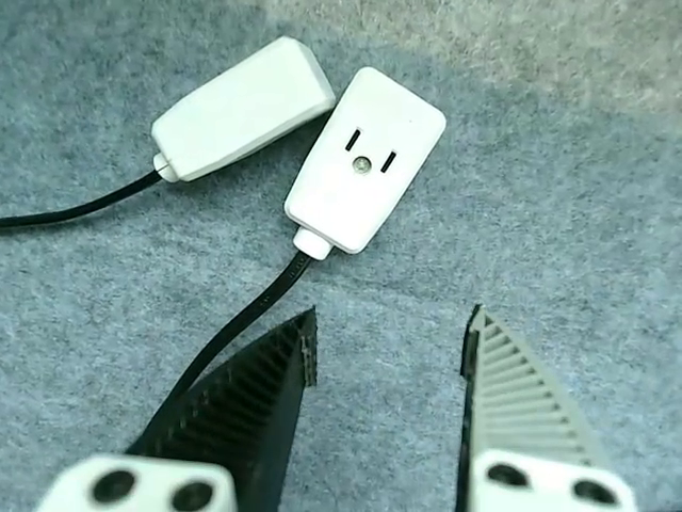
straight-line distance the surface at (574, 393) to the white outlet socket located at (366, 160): 0.120 m
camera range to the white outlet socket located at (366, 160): 0.147 m
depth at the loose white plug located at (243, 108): 0.142 m
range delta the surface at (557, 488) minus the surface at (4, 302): -0.116 m
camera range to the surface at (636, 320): 0.174 m
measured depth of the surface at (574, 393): 0.183 m
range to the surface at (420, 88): 0.158 m
